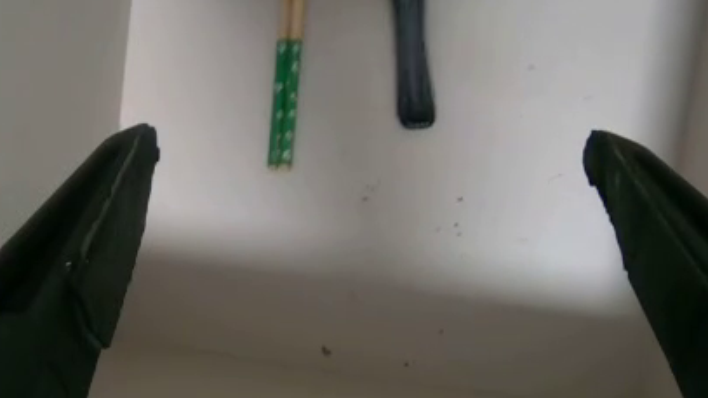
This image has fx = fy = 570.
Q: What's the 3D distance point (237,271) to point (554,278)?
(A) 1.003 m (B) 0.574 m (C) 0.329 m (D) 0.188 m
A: D
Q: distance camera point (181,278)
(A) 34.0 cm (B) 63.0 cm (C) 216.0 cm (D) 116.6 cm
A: A
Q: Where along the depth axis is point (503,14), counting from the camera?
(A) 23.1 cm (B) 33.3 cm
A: B
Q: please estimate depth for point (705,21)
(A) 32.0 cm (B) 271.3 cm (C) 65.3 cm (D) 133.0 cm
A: A
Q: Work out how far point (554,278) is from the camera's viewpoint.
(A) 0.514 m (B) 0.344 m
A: B
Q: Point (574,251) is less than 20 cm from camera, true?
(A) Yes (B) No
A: B
